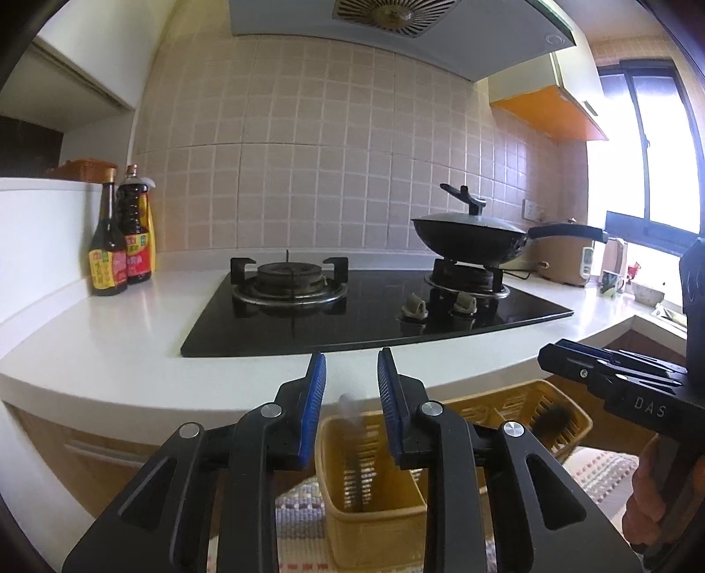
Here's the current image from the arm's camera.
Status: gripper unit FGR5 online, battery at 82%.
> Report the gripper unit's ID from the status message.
The gripper unit's ID is FGR5.
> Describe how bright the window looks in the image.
The window is overexposed, appearing almost pure white with daylight.
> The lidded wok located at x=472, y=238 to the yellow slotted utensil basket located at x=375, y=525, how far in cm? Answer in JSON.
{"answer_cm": 53.2}
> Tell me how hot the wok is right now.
I can't tell the wok's temperature from a photo.
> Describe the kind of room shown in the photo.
It is a kitchen with a pale countertop and a tiled wall.
